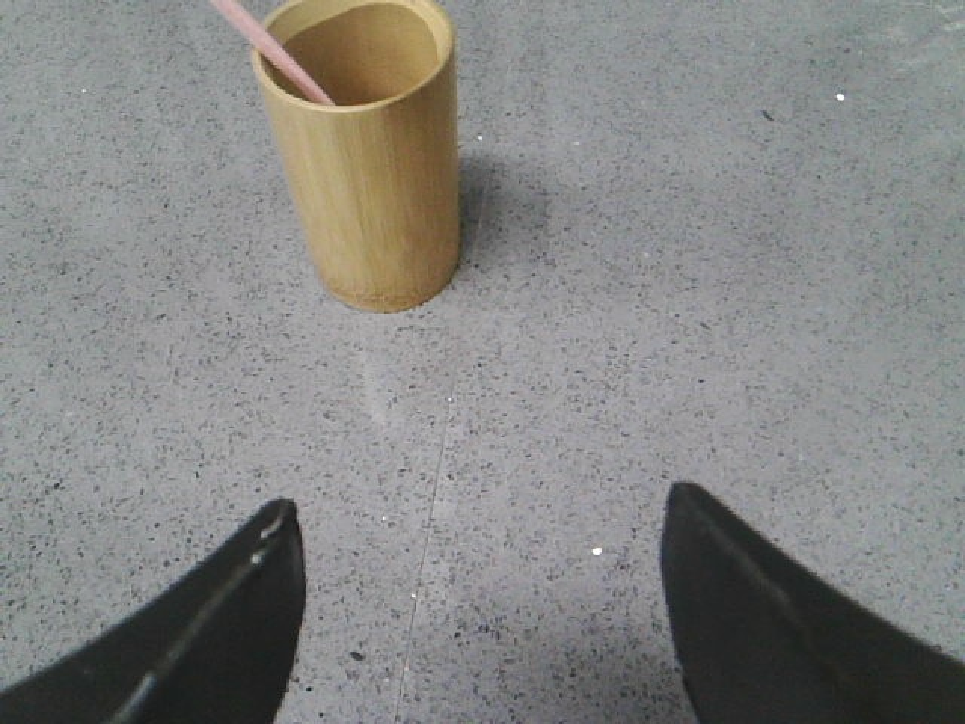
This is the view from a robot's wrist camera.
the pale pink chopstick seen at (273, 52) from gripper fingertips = 24.2 cm
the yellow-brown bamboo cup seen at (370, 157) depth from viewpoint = 29.4 cm
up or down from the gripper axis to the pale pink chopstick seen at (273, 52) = up
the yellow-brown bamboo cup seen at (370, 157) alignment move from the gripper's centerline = 4.7 cm to the left, 3.7 cm up
